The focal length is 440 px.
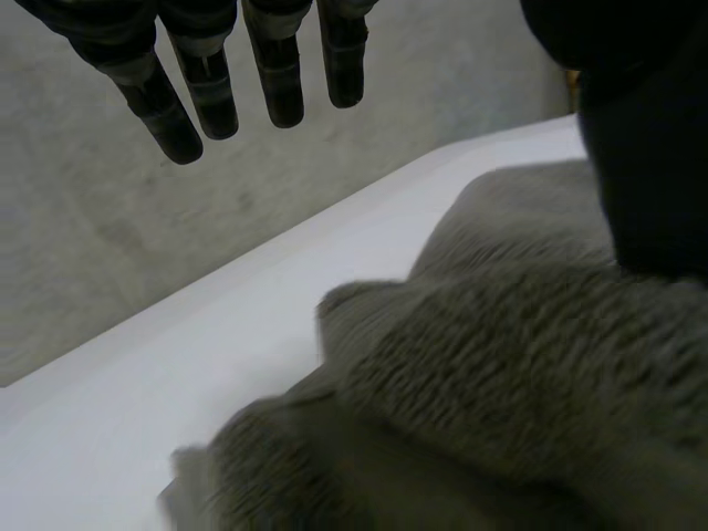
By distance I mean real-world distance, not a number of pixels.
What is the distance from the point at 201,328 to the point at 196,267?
23.9 cm

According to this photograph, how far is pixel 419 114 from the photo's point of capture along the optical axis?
87.5cm

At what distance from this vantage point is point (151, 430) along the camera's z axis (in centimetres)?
26.6

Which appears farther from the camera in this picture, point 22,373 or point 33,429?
point 22,373

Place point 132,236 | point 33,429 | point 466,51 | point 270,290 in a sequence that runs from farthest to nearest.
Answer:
point 466,51 → point 132,236 → point 270,290 → point 33,429

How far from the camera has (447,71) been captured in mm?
913

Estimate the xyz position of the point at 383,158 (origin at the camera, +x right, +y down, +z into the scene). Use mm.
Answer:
(54, -210, 827)

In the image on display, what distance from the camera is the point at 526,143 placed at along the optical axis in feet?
2.02

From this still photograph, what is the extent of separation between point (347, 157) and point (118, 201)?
38.1 centimetres

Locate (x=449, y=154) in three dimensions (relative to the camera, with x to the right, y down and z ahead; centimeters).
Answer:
(16.8, -20.5, 77.2)

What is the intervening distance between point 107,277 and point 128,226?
0.07 metres

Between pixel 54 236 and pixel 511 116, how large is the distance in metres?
0.97

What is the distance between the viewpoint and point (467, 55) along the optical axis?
0.95 metres

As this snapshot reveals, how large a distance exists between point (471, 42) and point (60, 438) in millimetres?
1010

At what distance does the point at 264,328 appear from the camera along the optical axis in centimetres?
35.1

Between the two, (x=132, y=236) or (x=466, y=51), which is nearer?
(x=132, y=236)

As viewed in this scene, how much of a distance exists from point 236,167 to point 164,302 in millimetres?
227

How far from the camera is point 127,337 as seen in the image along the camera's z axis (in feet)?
1.59

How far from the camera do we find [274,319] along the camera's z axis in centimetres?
36.0

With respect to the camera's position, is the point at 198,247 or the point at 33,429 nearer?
the point at 33,429

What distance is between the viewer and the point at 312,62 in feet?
2.38

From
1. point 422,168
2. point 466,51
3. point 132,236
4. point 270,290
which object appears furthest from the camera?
point 466,51

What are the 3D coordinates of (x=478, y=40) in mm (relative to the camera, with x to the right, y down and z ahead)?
(276, -513, 965)
